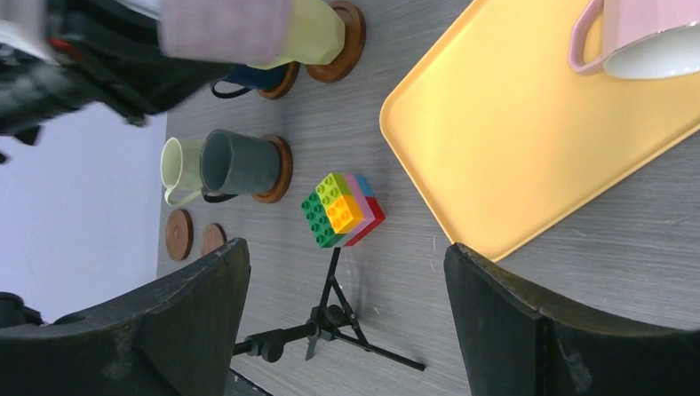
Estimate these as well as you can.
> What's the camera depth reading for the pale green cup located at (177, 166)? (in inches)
approx. 25.7 in
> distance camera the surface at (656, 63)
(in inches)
approx. 10.9 in
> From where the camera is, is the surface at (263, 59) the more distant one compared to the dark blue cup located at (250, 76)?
no
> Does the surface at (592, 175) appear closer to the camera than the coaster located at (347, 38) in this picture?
yes
